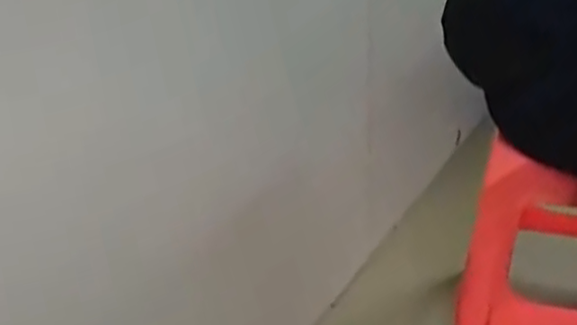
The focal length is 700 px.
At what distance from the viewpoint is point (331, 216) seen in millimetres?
1522

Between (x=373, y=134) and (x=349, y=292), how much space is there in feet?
1.074

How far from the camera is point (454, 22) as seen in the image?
3.446 ft

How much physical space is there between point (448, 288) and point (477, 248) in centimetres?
29.7

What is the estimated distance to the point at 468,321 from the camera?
4.022 feet

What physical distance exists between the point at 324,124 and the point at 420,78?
0.266 meters

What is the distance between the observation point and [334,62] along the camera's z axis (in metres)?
1.243

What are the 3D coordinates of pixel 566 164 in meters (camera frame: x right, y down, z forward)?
(0.418, 0.003, 1.065)

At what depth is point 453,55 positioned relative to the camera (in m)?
1.071

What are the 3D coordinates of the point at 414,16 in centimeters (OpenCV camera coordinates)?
(24.3, -28.0, 136.4)

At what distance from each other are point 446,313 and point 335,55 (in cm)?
55.3

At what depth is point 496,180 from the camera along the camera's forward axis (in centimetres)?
111.6

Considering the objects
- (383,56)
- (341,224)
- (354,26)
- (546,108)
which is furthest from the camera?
(341,224)

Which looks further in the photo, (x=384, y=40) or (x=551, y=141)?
(x=384, y=40)

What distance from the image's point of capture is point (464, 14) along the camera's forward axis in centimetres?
103.2

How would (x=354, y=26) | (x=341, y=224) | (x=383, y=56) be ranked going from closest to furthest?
(x=354, y=26) < (x=383, y=56) < (x=341, y=224)

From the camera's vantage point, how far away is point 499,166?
3.639ft

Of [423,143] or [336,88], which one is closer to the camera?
[336,88]

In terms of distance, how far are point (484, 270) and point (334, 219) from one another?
430 millimetres

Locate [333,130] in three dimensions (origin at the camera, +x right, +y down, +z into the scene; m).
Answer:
(0.089, -0.063, 1.377)

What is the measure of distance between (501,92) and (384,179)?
0.524m

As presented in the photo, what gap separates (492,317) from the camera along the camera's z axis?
1.210 metres

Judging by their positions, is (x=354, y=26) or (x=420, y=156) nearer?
(x=354, y=26)
